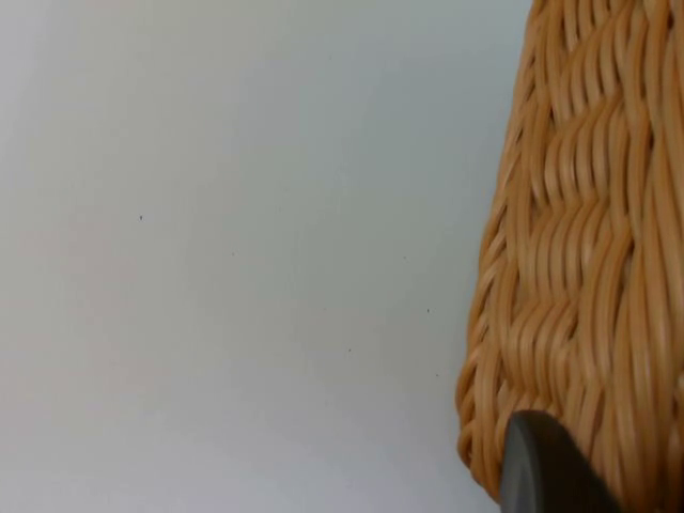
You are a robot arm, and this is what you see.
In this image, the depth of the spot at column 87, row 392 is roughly 220mm.
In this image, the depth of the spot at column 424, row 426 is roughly 281mm.
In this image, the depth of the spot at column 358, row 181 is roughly 280mm.
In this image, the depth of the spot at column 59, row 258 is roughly 219mm.
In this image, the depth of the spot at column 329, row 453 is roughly 260mm.
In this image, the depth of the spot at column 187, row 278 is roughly 240mm.
